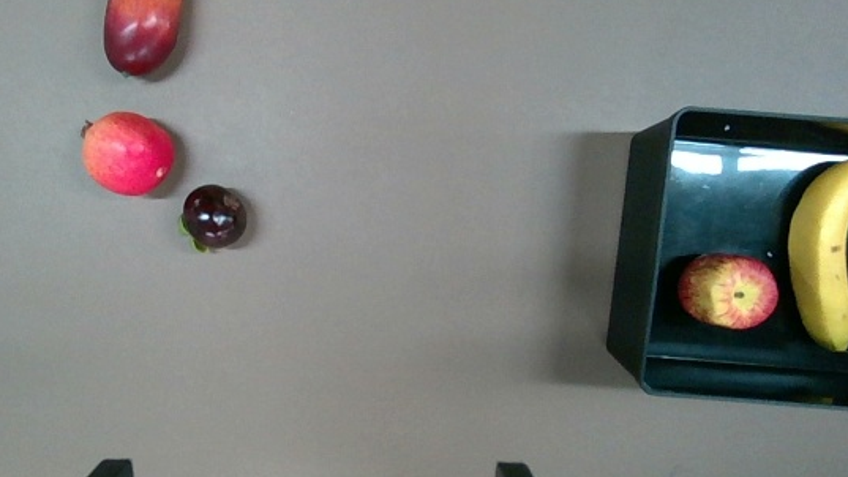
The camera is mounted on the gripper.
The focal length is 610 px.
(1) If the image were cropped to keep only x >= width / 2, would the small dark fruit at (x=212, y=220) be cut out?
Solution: yes
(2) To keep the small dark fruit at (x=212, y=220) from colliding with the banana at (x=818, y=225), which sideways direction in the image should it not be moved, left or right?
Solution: right
